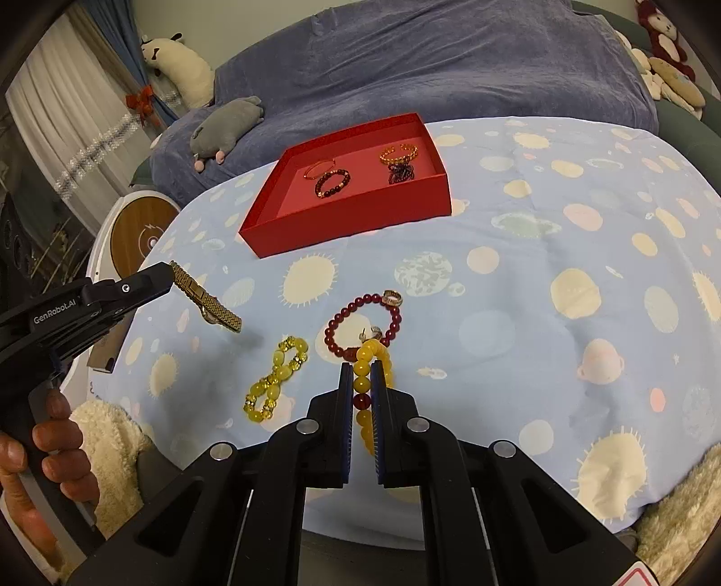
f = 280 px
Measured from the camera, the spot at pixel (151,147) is 99 cm away.
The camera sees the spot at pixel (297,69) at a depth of 102 cm.
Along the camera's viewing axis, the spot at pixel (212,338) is 28 cm out.
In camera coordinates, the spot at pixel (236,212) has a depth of 46 cm.
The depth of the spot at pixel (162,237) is 58 cm.
